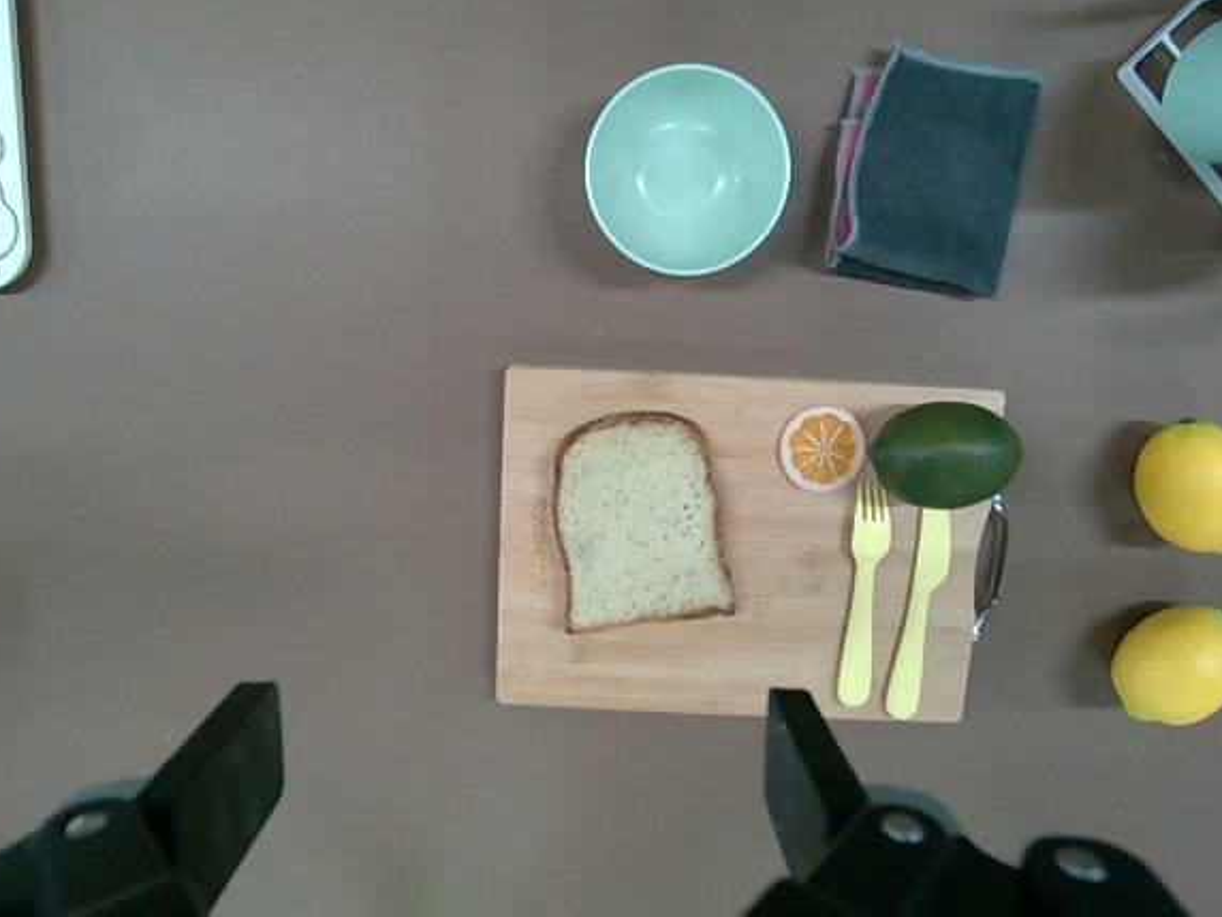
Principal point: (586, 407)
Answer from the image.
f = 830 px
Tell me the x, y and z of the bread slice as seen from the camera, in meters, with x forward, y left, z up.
(0.553, -0.033, -0.061)
